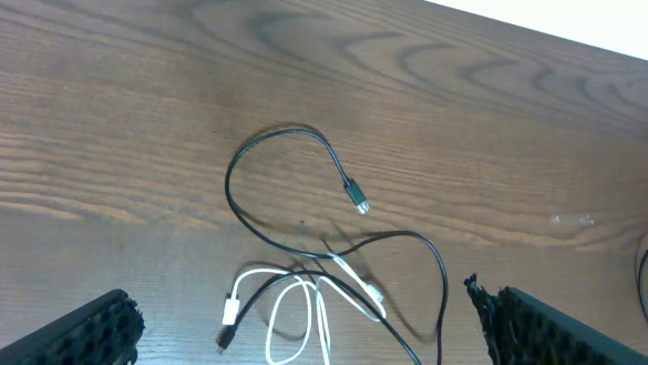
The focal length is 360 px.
(1) Give me the depth of point column 444, row 103. Report lengths in millimetres. Format: JSON
Solution: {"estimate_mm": 515}
(2) What's the camera's distance to point column 513, row 261? Report lengths in millimetres. Format: JSON
Solution: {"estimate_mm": 507}
(3) Which is at less depth: point column 408, row 91 or point column 121, row 70? Format: JSON
Solution: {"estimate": "point column 121, row 70"}
(4) Give an estimate of the distance between point column 391, row 122 and point column 301, row 341. Report lengths in millimetres. Format: JSON
Solution: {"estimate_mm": 293}
(5) What's the distance between point column 513, row 261 and point column 252, row 104? Report lengths in millimetres. Format: JSON
Solution: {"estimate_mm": 413}
